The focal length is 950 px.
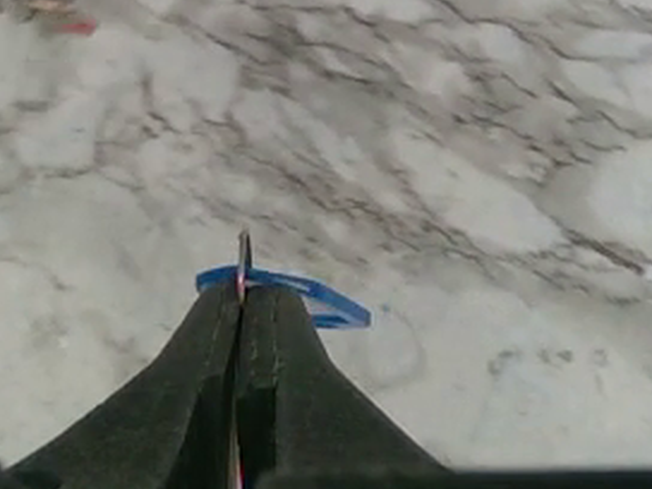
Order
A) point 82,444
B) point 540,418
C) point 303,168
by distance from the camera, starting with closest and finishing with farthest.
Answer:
point 82,444 → point 540,418 → point 303,168

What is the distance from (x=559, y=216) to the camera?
360 mm

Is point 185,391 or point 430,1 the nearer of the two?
point 185,391

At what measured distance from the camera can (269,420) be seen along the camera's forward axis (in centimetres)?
9.1

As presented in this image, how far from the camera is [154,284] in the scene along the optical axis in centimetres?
37.6

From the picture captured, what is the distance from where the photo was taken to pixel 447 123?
0.370 m

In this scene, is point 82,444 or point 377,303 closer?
point 82,444

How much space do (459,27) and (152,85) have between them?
0.420ft

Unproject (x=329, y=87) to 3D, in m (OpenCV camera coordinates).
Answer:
(0.001, -0.063, 0.378)

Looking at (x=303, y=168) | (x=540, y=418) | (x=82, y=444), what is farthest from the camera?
(x=303, y=168)

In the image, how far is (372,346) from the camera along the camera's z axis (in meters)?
0.362

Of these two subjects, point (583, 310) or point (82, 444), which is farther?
point (583, 310)

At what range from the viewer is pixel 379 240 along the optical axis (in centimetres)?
36.7

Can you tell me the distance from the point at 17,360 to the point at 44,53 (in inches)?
5.10

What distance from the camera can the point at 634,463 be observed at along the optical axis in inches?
13.57

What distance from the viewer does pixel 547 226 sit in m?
0.360

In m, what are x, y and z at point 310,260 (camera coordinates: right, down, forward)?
(-0.006, 0.006, 0.370)

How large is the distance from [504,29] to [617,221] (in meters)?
0.087

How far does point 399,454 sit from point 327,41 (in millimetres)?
312

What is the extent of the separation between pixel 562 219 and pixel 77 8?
220mm

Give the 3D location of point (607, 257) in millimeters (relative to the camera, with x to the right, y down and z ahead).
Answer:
(104, 5, 356)

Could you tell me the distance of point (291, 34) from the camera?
38.3 centimetres

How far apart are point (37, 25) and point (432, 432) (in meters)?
0.236
